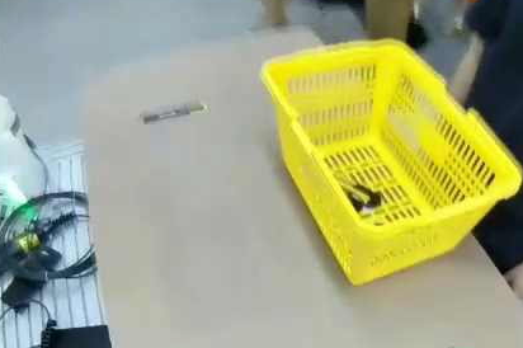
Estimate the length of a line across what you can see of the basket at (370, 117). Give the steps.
True size ≈ 27.5 cm
Opposite edges: (299, 188), (455, 103)
Size in pixels = √((455 − 299)² + (188 − 103)²) = 178 px
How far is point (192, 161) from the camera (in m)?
0.81
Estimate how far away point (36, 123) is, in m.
2.15
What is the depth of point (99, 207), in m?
0.73
